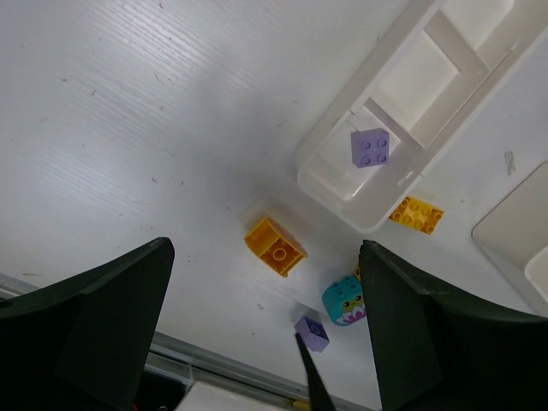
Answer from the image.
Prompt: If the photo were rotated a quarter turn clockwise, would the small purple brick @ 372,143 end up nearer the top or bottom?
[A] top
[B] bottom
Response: B

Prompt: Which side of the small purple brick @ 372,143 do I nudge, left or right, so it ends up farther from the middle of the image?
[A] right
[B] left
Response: B

